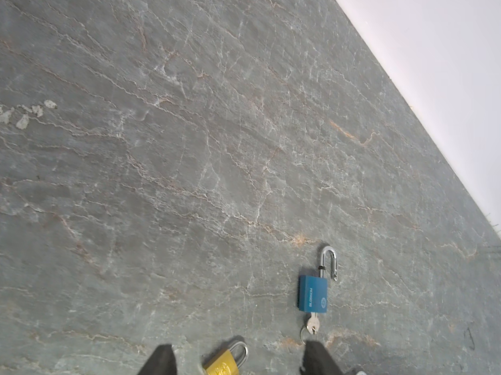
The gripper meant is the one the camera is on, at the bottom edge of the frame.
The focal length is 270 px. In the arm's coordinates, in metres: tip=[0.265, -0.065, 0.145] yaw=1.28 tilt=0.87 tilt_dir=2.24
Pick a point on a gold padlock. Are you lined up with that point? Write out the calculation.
Gold padlock: pixel (223, 372)
Going straight down, the gripper lands at: (132, 313)
Error right in the image ≈ 0.074 m
Error up in the image ≈ -0.048 m
Image right, in the arm's axes = (cos(yaw), sin(yaw)) = (cos(1.28), sin(1.28)) = (0.287, 0.958)
Image up, in the arm's axes = (-sin(yaw), cos(yaw)) = (-0.958, 0.287)
Move = error right × image right + error up × image up = 0.074 × (0.287, 0.958) + (-0.048) × (-0.958, 0.287) = (0.067, 0.057) m
Target = tip + move = (0.265, -0.065) + (0.067, 0.057) = (0.332, -0.008) m
Length of the move = √(0.067² + 0.057²) = 0.088 m
Lined up (within 0.02 m)? 0.088 ≥ 0.02, so no
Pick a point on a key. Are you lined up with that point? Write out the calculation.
Key: pixel (313, 324)
Going straight down, the gripper lands at: (132, 313)
Error right in the image ≈ 0.184 m
Error up in the image ≈ -0.025 m
Image right, in the arm's axes = (cos(yaw), sin(yaw)) = (cos(1.28), sin(1.28)) = (0.287, 0.958)
Image up, in the arm's axes = (-sin(yaw), cos(yaw)) = (-0.958, 0.287)
Move = error right × image right + error up × image up = 0.184 × (0.287, 0.958) + (-0.025) × (-0.958, 0.287) = (0.077, 0.169) m
Target = tip + move = (0.265, -0.065) + (0.077, 0.169) = (0.342, 0.104) m
Length of the move = √(0.077² + 0.169²) = 0.186 m
Lined up (within 0.02 m)? 0.186 ≥ 0.02, so no
